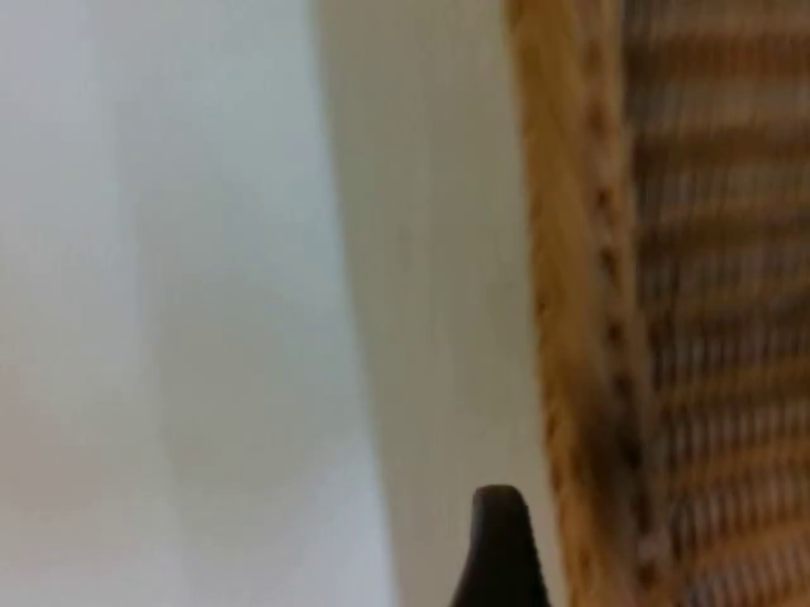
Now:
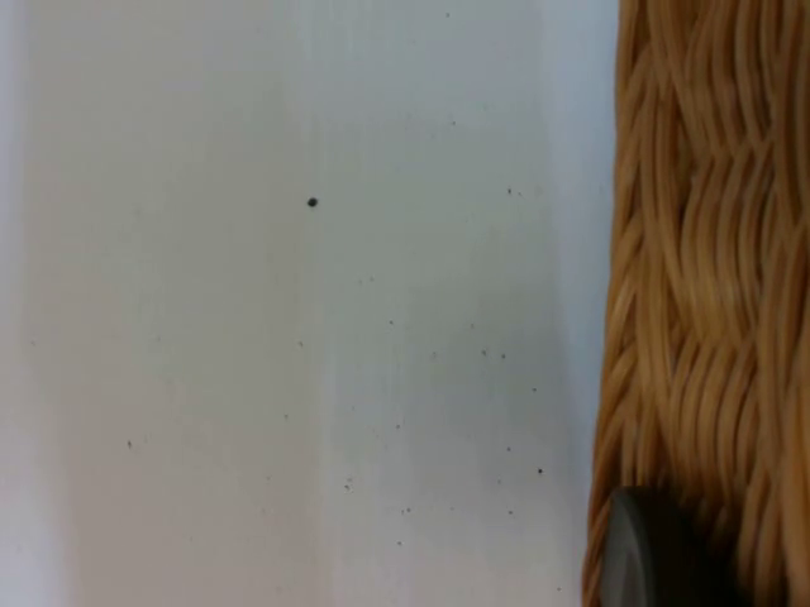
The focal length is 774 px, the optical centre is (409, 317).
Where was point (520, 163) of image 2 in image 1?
out of view
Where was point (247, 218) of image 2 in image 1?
out of view
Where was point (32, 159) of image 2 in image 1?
out of view
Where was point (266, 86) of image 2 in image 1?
out of view
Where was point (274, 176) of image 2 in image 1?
out of view
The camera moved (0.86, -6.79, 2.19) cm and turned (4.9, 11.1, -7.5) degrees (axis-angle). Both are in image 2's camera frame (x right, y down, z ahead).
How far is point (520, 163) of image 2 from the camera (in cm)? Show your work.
Match in image 1: out of view, so can't triangulate
Depth by eye ≈ 23.0 cm
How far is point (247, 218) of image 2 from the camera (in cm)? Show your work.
Match in image 1: out of view, so can't triangulate
Depth by eye ≈ 19.1 cm
